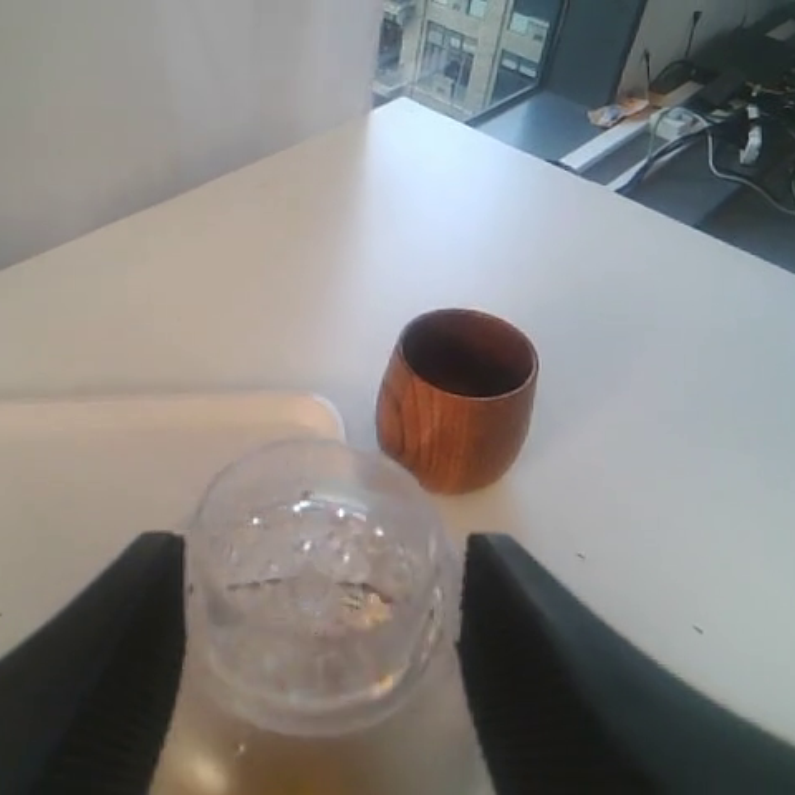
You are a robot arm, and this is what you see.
Sideways bump of the brown wooden cup with the gripper: trailing edge is right or left, camera view?

Left.

Which way, left or right, would I slide the gripper in a photo edit to move it away from the brown wooden cup?

Left.

